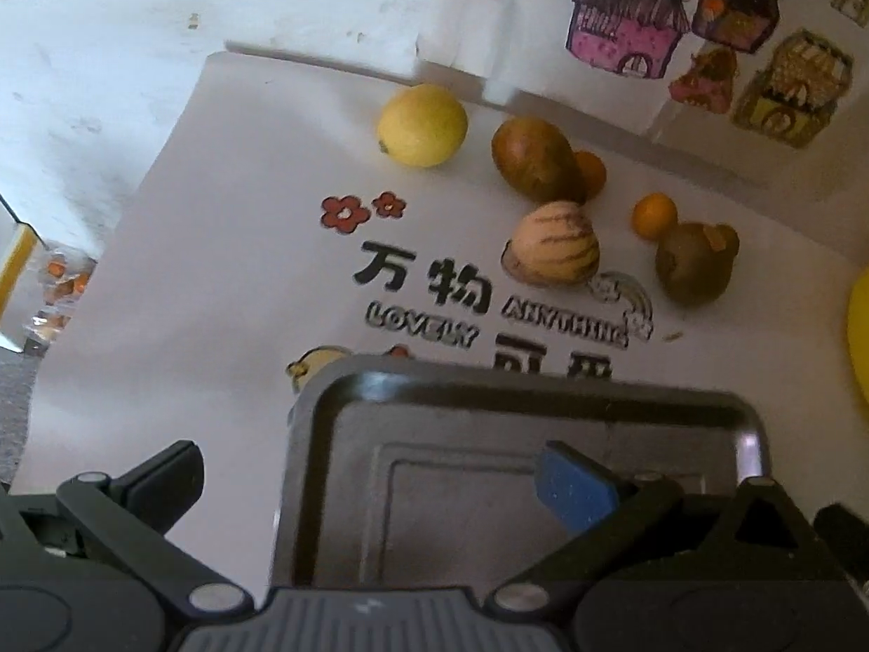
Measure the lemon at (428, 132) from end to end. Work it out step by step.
Actual size: about 5.5 cm
Opposite edges: (390, 100), (454, 153)
Size in pixels = sqrt((454 - 390)^2 + (153 - 100)^2) = 83 px
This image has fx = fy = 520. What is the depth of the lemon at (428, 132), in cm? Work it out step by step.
Depth = focal length * actual size / size in pixels = 520 * 5.5 / 83 = 34.5 cm
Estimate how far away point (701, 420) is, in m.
0.28
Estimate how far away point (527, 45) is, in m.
0.32
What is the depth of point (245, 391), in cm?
28.0
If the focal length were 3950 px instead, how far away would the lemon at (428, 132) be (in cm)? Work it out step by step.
Depth = focal length * actual size / size in pixels = 3950 * 5.5 / 83 = 261.7 cm
